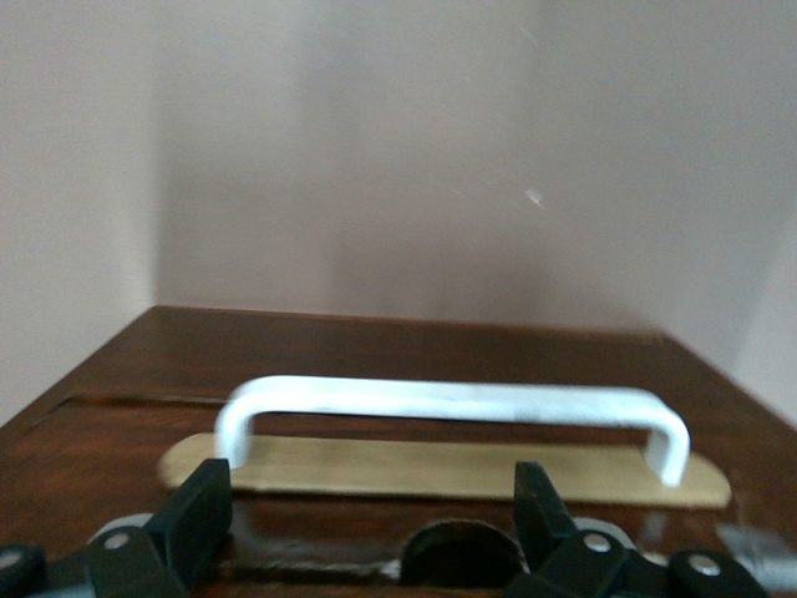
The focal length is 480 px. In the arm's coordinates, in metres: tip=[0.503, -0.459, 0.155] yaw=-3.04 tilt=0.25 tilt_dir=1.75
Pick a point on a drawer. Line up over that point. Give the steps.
Drawer: at (437, 467)
Going straight down, the gripper lands at: (373, 454)
Gap right in the image: about 0.024 m
Gap up in the image: about -0.004 m
Image right, in the arm's axes = (cos(yaw), sin(yaw)) = (cos(-3.04), sin(-3.04)) = (-0.995, -0.101)
Image up, in the arm's axes = (-sin(yaw), cos(yaw)) = (0.101, -0.995)
Move = gap right * image right + gap up * image up = 0.024 * (-0.995, -0.101) + (-0.004) * (0.101, -0.995) = (-0.024, 0.002) m
Target = tip + move = (0.503, -0.459) + (-0.024, 0.002) = (0.479, -0.457) m
Distance to move = sqrt((-0.024)^2 + 0.002^2) = 0.024 m
Lined up already (within 0.02 m)? 0.024 >= 0.02, so no
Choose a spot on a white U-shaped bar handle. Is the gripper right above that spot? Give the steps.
White U-shaped bar handle: at (453, 405)
Going straight down, the gripper lands at: (373, 454)
Gap right in the image: about 0.028 m
Gap up in the image: about 0.026 m
Image right, in the arm's axes = (cos(yaw), sin(yaw)) = (cos(-3.04), sin(-3.04)) = (-0.995, -0.101)
Image up, in the arm's axes = (-sin(yaw), cos(yaw)) = (0.101, -0.995)
Move = gap right * image right + gap up * image up = 0.028 * (-0.995, -0.101) + 0.026 * (0.101, -0.995) = (-0.025, -0.029) m
Target = tip + move = (0.503, -0.459) + (-0.025, -0.029) = (0.478, -0.488) m
Distance to move = sqrt((-0.025)^2 + (-0.029)^2) = 0.038 m
Lined up (within 0.02 m)? 0.038 >= 0.02, so no
